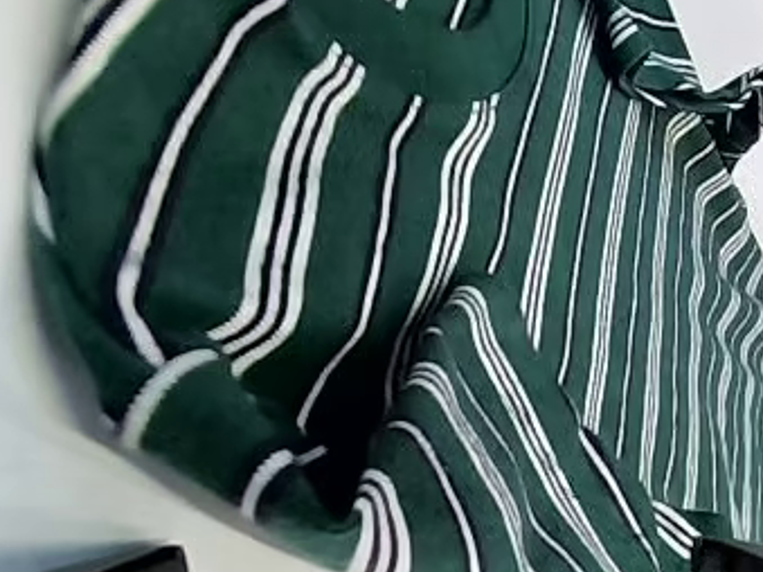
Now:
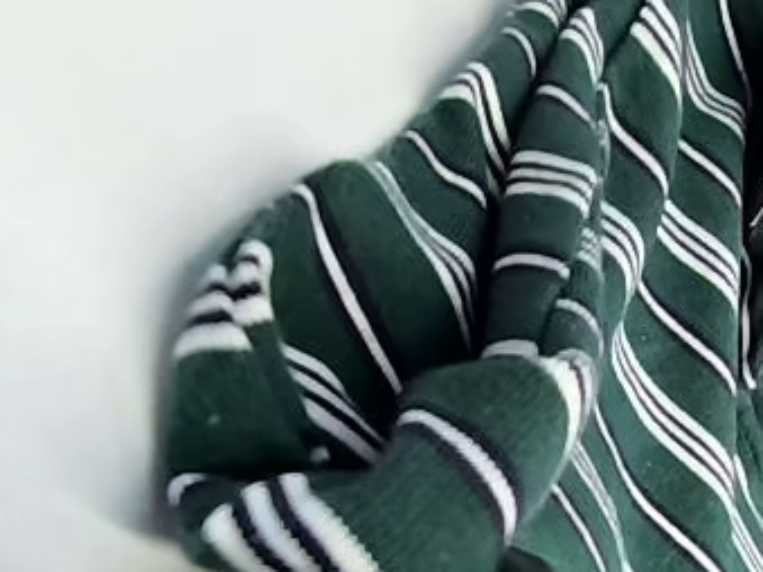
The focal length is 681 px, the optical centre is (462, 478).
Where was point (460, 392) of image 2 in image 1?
moved
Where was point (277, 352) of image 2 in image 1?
moved
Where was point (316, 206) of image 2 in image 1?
moved
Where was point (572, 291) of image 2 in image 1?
moved
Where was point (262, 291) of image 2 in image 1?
moved
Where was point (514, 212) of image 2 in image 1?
moved
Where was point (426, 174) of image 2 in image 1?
moved
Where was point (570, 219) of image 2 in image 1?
moved
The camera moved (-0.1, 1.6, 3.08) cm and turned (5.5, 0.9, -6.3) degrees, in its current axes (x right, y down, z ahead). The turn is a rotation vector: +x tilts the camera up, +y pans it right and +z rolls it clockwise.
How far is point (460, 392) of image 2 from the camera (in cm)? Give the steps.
Match in image 1: it moved, so can't triangulate
Estimated depth ≈ 7.8 cm
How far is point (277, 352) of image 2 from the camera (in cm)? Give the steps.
Match in image 1: it moved, so can't triangulate
Estimated depth ≈ 8.2 cm
